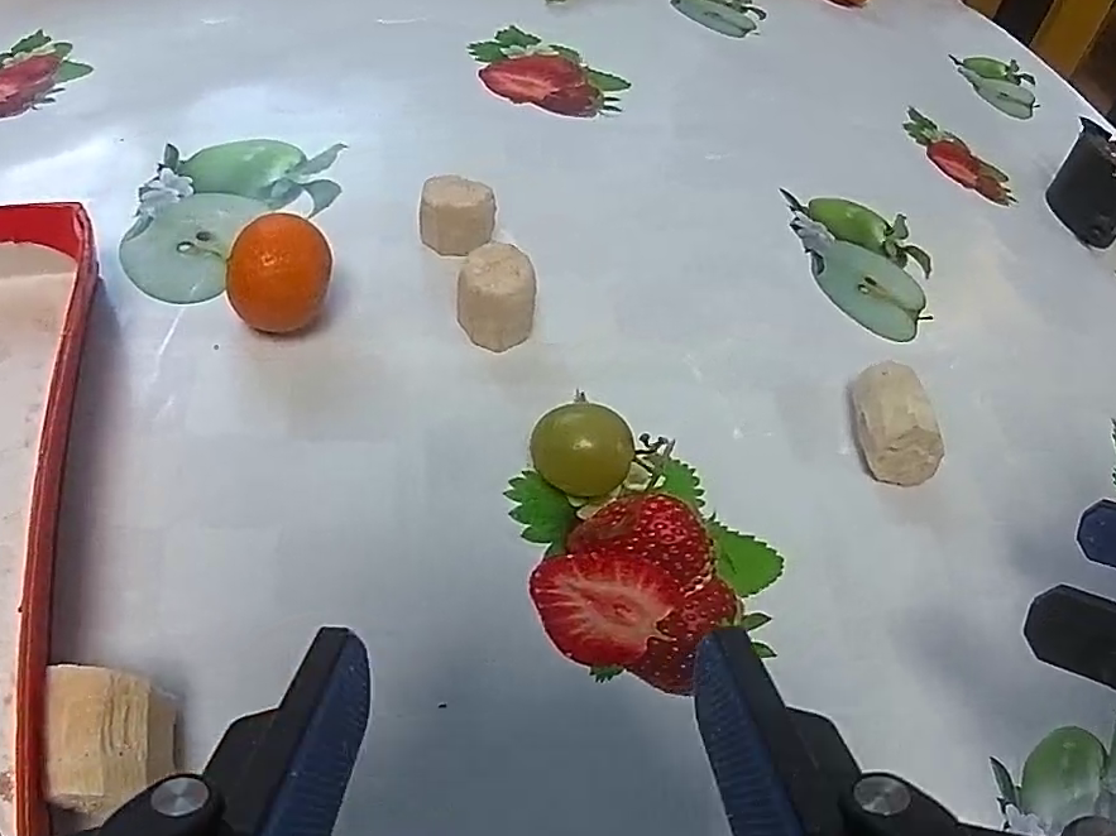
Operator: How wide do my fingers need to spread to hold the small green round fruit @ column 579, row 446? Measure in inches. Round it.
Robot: Just about 1 inch.
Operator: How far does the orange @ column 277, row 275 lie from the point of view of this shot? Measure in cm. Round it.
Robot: Close to 21 centimeters.
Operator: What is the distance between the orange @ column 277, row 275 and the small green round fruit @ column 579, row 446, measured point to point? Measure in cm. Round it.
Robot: approx 10 centimeters
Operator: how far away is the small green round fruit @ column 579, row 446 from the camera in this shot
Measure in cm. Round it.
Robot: It's about 21 centimeters away.
